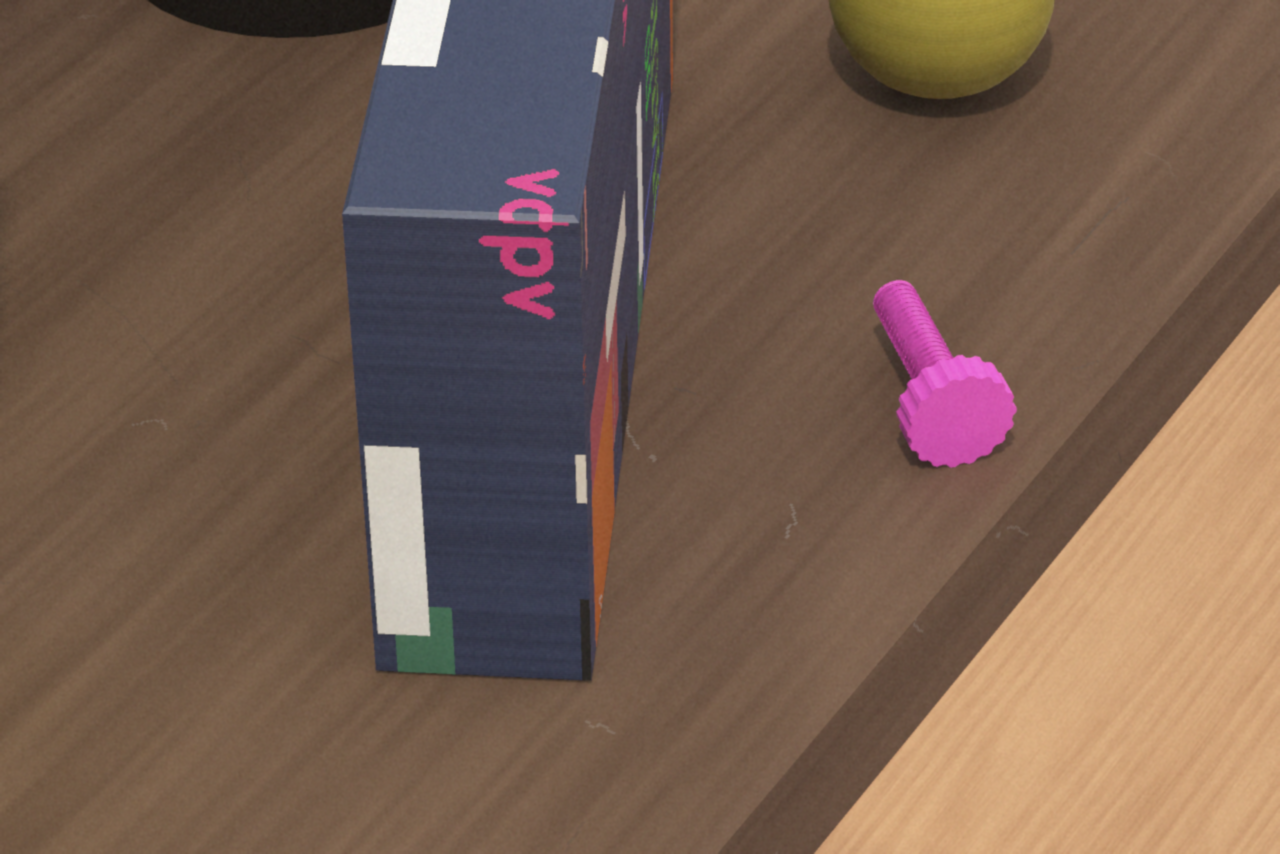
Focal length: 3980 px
Hey, which is nearer the camera, the point at (99,790) or the point at (354,114)? Tell me briefly.
The point at (99,790) is nearer the lens.

If you measured straight from the box at (500,320) to the bolt at (942,386) with a ruler, what would you get? Roughly is fine. Tell me briefly.
approx 4 inches

Given the point at (1249,780) and the bolt at (942,386), return the one farther from the camera. Tell me briefly.
The point at (1249,780) is deeper.

Please report the distance between the lens and the box at (500,320). Roughly is fine. Tell me briefly.
The box at (500,320) sits about 23 inches away.

